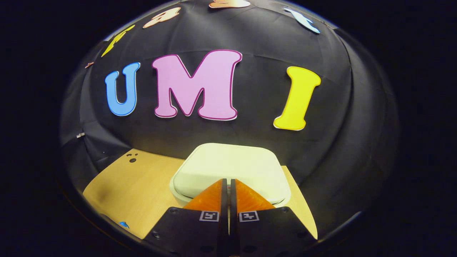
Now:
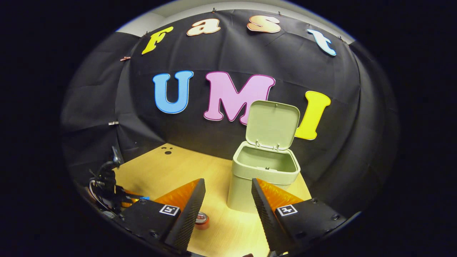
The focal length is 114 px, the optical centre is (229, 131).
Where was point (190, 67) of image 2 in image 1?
[138, 58]
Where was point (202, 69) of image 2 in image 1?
[150, 57]
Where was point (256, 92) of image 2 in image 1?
[215, 72]
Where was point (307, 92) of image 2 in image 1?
[289, 68]
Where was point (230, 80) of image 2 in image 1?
[180, 62]
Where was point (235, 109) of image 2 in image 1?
[190, 99]
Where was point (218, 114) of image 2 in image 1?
[171, 109]
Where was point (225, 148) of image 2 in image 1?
[189, 149]
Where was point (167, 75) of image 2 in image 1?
[117, 73]
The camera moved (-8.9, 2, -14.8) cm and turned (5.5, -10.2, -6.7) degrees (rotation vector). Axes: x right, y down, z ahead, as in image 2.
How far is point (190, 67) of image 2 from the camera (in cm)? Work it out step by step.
Match in image 1: (138, 58)
Lens distortion: too large to triangulate
Estimated depth ~ 52.5 cm
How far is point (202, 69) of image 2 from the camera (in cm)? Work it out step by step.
Match in image 1: (150, 57)
Lens distortion: too large to triangulate
Estimated depth ~ 51.8 cm
